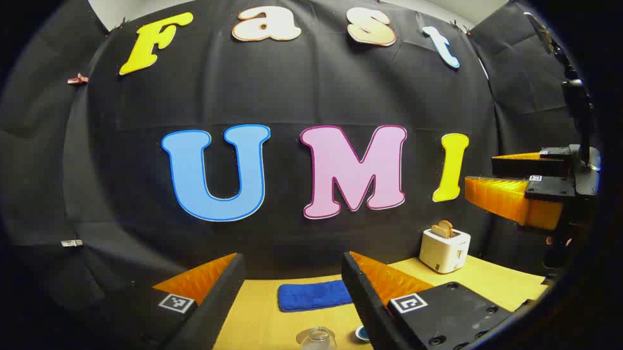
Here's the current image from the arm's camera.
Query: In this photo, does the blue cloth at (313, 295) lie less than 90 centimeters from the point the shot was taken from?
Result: yep
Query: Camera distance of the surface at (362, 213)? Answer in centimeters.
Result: 61.9 centimeters or so.
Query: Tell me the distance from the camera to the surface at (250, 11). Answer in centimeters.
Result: The surface at (250, 11) sits about 50.5 centimeters away.
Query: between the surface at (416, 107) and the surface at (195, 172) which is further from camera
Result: The surface at (416, 107), I'd say.
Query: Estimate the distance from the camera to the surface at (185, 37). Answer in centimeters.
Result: Maybe 47.1 centimeters.
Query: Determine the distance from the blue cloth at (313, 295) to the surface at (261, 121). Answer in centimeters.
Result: Roughly 63.1 centimeters.
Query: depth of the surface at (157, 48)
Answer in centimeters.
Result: Its depth is about 45.2 centimeters.
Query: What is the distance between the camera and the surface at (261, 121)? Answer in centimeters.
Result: Maybe 53.5 centimeters.
